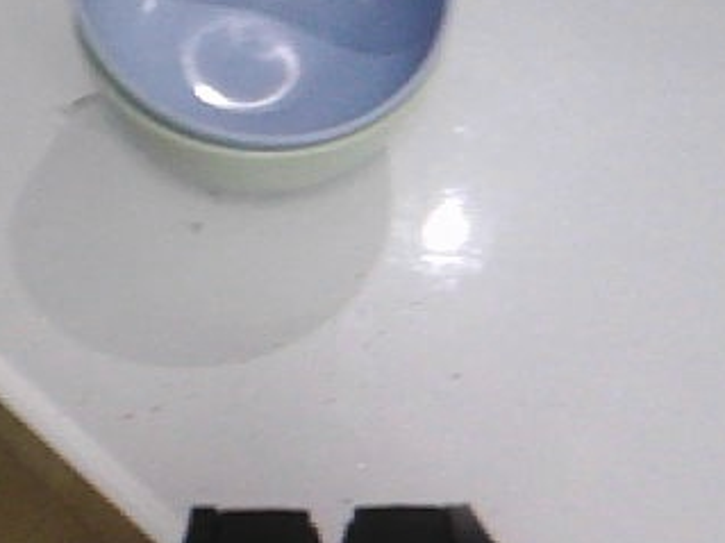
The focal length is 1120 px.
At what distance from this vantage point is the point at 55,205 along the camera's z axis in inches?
16.51

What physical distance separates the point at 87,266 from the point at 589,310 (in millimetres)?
187

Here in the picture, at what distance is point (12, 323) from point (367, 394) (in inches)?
5.06

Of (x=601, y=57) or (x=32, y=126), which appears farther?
(x=601, y=57)

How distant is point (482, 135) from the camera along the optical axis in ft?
1.501

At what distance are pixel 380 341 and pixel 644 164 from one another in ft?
0.451

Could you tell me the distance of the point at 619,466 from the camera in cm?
39.1

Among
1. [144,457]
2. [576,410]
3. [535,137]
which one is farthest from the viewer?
[535,137]

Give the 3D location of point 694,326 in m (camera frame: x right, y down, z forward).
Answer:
(0.123, 0.020, 0.423)

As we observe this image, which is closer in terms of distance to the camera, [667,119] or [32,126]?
[32,126]

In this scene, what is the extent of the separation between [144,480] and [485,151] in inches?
7.46

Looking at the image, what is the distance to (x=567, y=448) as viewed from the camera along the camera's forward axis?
15.45 inches

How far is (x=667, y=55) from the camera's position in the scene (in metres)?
0.489

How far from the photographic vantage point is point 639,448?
0.395 meters

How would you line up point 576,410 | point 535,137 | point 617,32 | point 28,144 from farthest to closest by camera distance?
point 617,32
point 535,137
point 28,144
point 576,410

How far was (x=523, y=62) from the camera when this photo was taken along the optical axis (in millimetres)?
479

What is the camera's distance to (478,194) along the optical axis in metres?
0.442

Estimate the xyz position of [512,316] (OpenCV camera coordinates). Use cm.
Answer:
(5.5, 1.7, 41.6)

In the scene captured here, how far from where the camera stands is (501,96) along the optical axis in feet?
1.538

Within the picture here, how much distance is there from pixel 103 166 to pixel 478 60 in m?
0.164

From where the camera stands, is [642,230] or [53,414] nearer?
[53,414]

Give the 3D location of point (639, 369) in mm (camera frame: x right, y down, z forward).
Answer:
(100, 36, 411)

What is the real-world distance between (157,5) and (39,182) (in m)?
0.082
